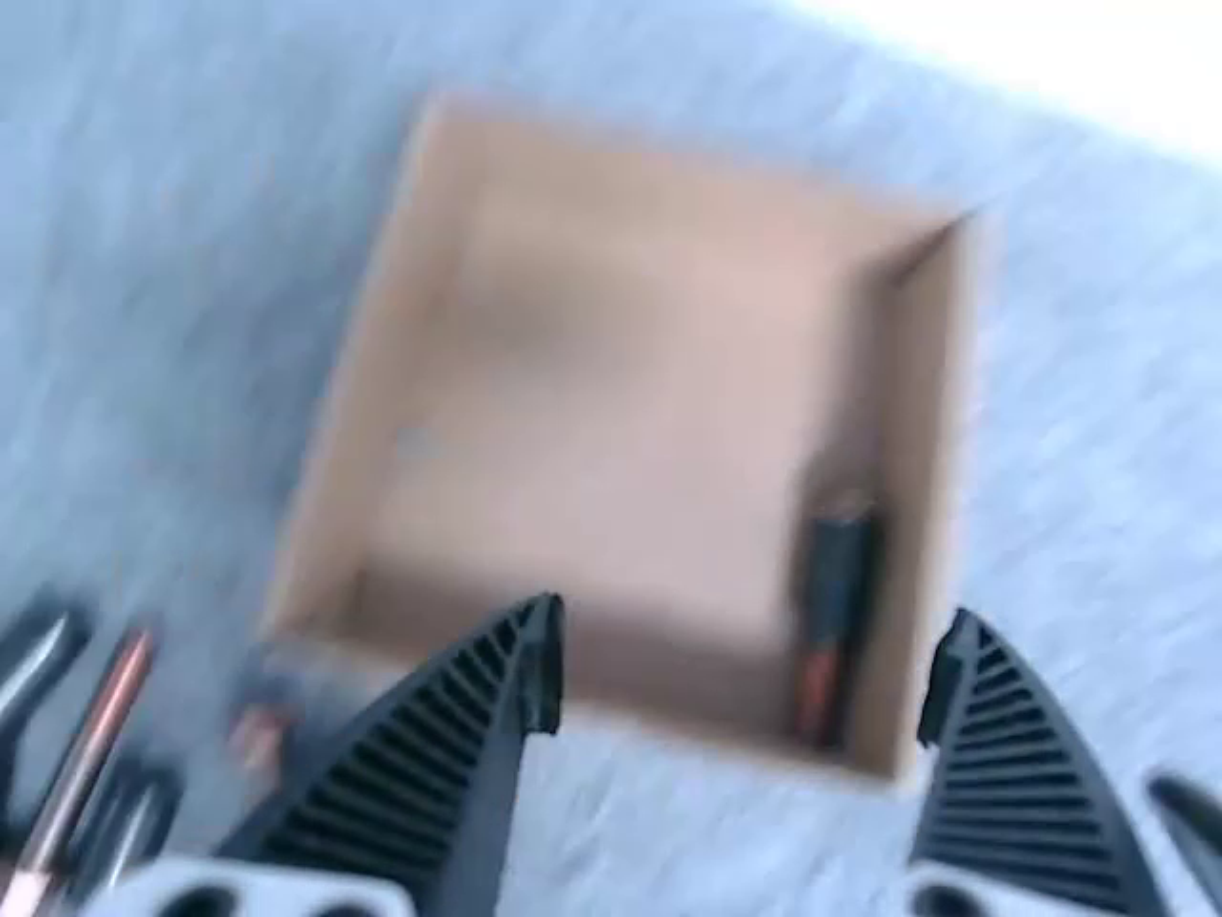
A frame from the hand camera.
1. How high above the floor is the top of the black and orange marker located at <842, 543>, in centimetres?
2.0
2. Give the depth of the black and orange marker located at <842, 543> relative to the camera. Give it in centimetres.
23.3
